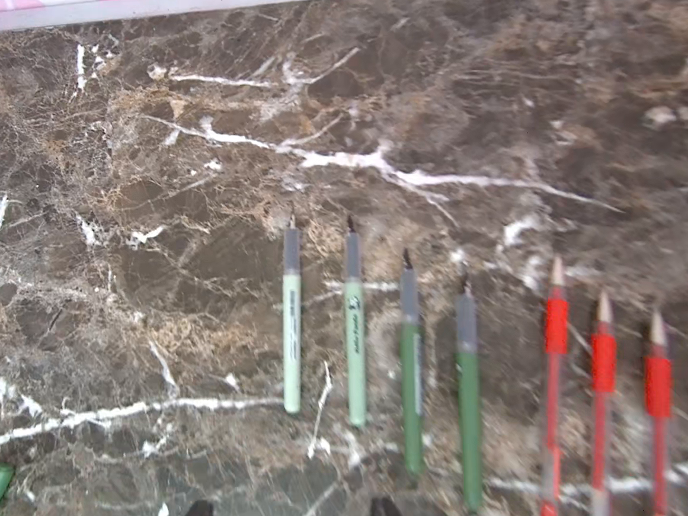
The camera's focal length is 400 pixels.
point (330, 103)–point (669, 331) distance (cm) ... 24.0
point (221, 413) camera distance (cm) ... 25.4
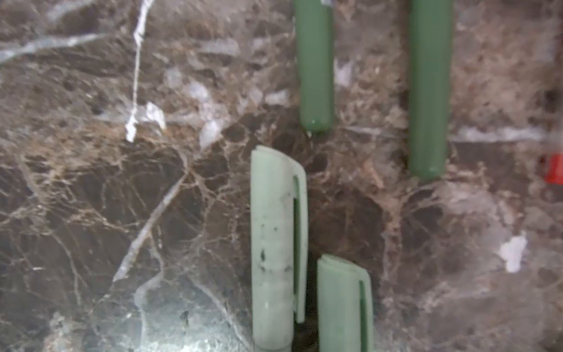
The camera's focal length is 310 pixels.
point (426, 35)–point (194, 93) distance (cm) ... 6.9
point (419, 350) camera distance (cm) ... 10.1
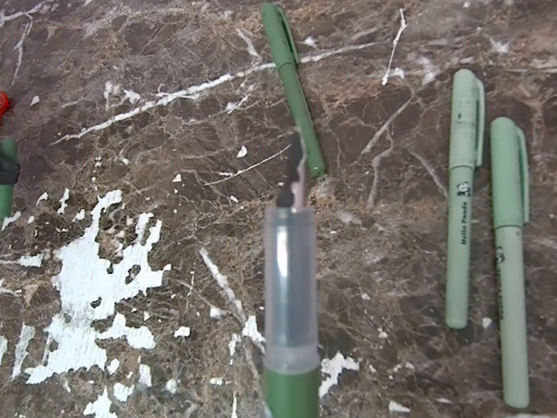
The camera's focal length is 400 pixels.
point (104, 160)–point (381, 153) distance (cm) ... 21.7
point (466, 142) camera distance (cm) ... 22.0
